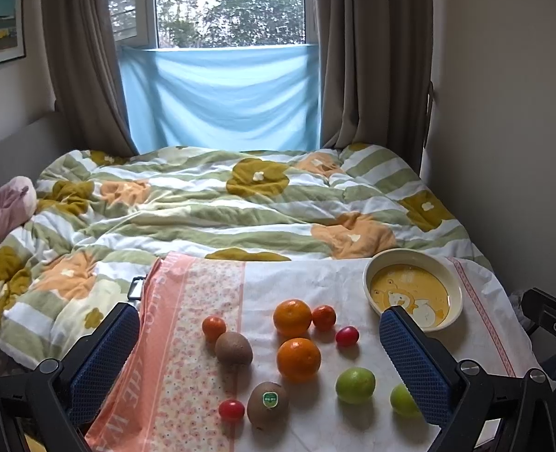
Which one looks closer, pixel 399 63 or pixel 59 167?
pixel 59 167

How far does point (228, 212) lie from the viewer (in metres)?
0.97

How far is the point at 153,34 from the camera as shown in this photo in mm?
1219

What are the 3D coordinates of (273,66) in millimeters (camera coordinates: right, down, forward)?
(-14, -875, 1391)

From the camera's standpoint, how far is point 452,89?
1.09m

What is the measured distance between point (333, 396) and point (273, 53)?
1553mm

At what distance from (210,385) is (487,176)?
1225 millimetres

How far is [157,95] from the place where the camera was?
1.42m

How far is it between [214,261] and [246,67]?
125.6cm

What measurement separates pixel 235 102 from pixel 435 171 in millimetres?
1171

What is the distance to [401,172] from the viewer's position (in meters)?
1.16

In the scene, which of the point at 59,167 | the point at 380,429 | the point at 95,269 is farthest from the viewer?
the point at 59,167

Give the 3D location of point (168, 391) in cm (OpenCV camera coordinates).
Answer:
(-14.9, 23.1, 32.6)

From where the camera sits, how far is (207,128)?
1.56 meters

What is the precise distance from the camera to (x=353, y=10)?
99.1cm

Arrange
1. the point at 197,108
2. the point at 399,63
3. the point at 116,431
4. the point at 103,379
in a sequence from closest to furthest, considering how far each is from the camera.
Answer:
1. the point at 103,379
2. the point at 116,431
3. the point at 399,63
4. the point at 197,108

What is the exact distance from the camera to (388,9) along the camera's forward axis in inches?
38.69

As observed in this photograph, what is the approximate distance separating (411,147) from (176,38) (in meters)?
1.47

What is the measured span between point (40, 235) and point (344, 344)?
1.02 m

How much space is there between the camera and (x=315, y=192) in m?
1.02

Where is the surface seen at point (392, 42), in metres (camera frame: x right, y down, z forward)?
(0.594, -0.919, 1.137)

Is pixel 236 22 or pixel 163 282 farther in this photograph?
pixel 236 22

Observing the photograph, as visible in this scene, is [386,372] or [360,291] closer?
[386,372]
